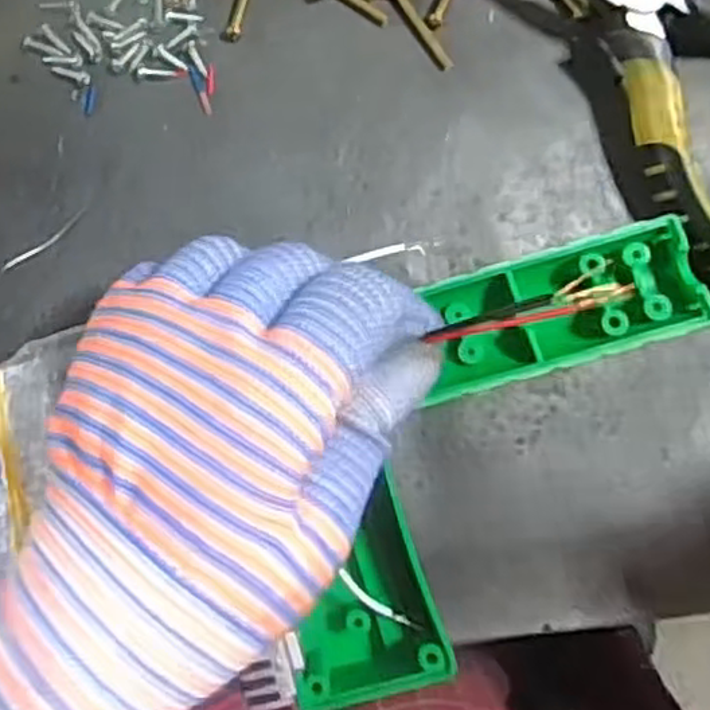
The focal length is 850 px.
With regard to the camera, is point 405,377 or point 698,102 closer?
point 405,377

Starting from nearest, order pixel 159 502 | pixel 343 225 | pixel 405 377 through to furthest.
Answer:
1. pixel 159 502
2. pixel 405 377
3. pixel 343 225

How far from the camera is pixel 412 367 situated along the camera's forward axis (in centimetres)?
22.7

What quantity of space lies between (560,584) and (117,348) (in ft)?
0.546

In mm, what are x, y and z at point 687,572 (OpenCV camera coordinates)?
(98, 63, 305)

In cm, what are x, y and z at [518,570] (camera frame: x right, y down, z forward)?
(4.7, 6.4, 29.9)

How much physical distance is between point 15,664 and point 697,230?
232mm

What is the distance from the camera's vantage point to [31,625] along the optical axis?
196 millimetres

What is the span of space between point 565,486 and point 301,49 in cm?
16.8

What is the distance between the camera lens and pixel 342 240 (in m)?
0.289

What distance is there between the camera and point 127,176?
281 millimetres

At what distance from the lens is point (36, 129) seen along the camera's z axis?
0.274m

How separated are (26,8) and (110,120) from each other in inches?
2.06

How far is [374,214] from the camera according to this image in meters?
0.292

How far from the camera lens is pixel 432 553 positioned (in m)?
0.291

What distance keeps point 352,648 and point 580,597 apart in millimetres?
73

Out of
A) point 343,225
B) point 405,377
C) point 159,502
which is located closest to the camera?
point 159,502

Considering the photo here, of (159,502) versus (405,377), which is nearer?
(159,502)

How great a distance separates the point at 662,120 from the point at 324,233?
0.112 meters

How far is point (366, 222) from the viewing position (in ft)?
0.955

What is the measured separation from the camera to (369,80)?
0.963ft

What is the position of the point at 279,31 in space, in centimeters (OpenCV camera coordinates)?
(-2.6, -11.4, 28.8)
